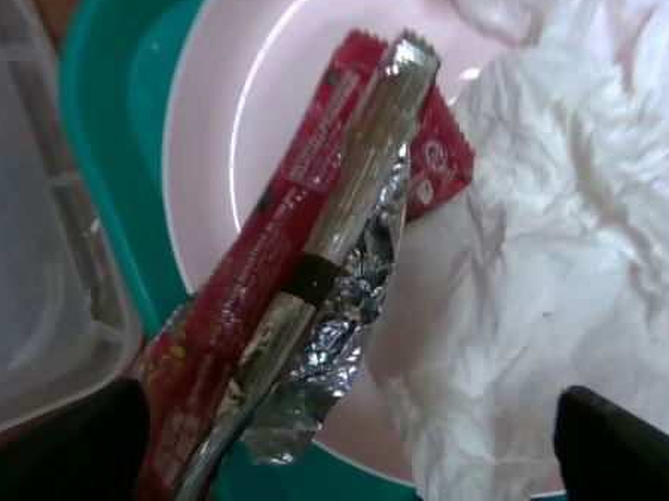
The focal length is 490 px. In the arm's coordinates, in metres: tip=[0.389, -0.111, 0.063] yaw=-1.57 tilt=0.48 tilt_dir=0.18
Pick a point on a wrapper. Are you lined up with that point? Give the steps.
Wrapper: at (324, 265)
Going straight down, the gripper lands at: (360, 368)
Gap right in the picture ≈ -0.007 m
Gap up in the picture ≈ 0.027 m
Picture right, in the arm's axes = (cos(yaw), sin(yaw)) = (cos(-1.57), sin(-1.57)) = (0.001, -1.000)
Picture up, in the arm's axes = (-sin(yaw), cos(yaw)) = (1.000, 0.001)
Move = gap right × picture right + gap up × picture up = -0.007 × (0.001, -1.000) + 0.027 × (1.000, 0.001) = (0.027, 0.007) m
New position = tip + move = (0.389, -0.111) + (0.027, 0.007) = (0.416, -0.104) m
Length of the move = √(0.027² + 0.007²) = 0.028 m
Lined up (within 0.02 m)? 0.028 ≥ 0.02, so no
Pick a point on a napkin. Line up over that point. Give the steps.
Napkin: at (590, 249)
Going straight down, the gripper lands at: (360, 368)
Gap right in the picture ≈ 0.069 m
Gap up in the picture ≈ 0.030 m
Picture right, in the arm's axes = (cos(yaw), sin(yaw)) = (cos(-1.57), sin(-1.57)) = (0.001, -1.000)
Picture up, in the arm's axes = (-sin(yaw), cos(yaw)) = (1.000, 0.001)
Move = gap right × picture right + gap up × picture up = 0.069 × (0.001, -1.000) + 0.030 × (1.000, 0.001) = (0.030, -0.069) m
New position = tip + move = (0.389, -0.111) + (0.030, -0.069) = (0.419, -0.180) m
Length of the move = √(0.030² + (-0.069)²) = 0.075 m
Lined up already (within 0.02 m)? 0.075 ≥ 0.02, so no
